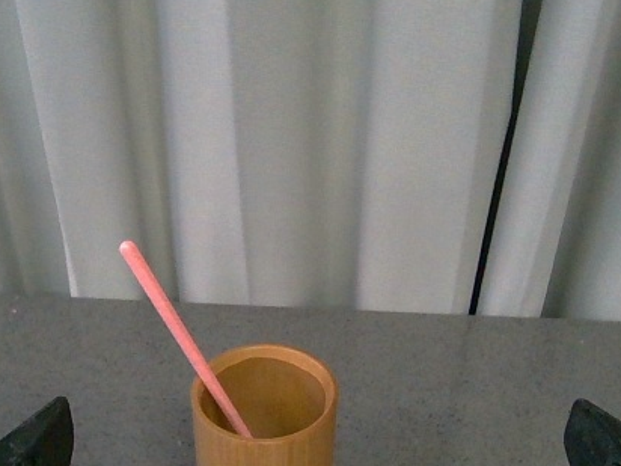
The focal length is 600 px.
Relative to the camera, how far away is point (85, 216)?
1.930 ft

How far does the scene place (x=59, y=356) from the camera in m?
0.541

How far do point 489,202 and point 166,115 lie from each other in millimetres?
314

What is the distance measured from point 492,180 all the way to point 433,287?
12.2 centimetres

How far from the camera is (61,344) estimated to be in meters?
0.557

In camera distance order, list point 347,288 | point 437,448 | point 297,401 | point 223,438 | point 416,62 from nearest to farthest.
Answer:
point 223,438 < point 297,401 < point 437,448 < point 416,62 < point 347,288

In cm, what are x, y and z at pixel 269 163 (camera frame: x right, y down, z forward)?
(-3.9, -6.3, 56.0)

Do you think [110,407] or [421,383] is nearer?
[110,407]

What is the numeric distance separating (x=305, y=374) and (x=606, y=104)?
387 millimetres

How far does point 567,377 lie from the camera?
0.547 m

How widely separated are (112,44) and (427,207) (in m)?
0.321

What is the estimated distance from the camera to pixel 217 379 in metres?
0.334

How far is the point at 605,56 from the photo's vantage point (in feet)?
1.708

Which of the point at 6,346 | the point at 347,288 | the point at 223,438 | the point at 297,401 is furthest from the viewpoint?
the point at 347,288

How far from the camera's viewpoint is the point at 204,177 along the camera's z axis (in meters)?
0.566

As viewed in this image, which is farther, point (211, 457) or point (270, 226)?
point (270, 226)

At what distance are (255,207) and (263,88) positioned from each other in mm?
113

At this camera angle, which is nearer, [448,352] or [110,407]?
[110,407]

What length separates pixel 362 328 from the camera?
1.976ft

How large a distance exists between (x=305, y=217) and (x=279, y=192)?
0.042 meters

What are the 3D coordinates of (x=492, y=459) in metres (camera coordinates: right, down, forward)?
(0.138, 0.172, 0.454)

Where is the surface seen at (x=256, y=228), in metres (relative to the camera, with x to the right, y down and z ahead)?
(-0.053, -0.004, 0.588)

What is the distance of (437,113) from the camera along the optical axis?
1.753ft
